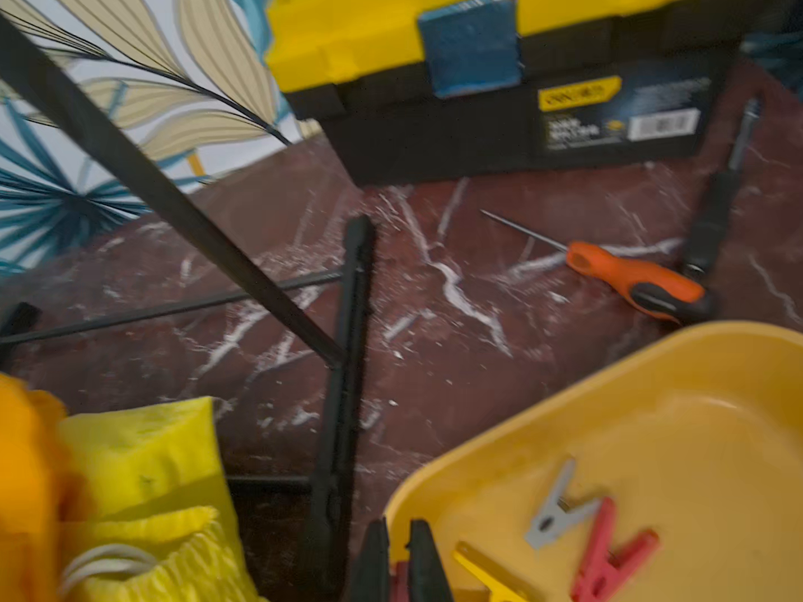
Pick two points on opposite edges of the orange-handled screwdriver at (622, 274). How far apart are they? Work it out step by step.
Physical size ≈ 19.5 cm
Edge pixels: (484, 209), (712, 317)
Size in pixels = sqrt((712 - 484)^2 + (317 - 209)^2) = 252 px
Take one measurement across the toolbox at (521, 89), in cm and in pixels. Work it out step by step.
Physical size ≈ 33.8 cm
Edge pixels: (281, 89), (720, 89)
Size in pixels = 720 - 281 = 439 px
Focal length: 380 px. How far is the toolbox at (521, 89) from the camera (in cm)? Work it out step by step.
Depth = focal length * physical size / size in pixels = 380 * 33.8 / 439 = 29.3 cm
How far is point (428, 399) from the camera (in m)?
0.30
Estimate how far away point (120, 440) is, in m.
0.24
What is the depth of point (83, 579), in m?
0.17
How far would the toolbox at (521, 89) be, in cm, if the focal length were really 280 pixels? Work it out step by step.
Depth = focal length * physical size / size in pixels = 280 * 33.8 / 439 = 21.6 cm
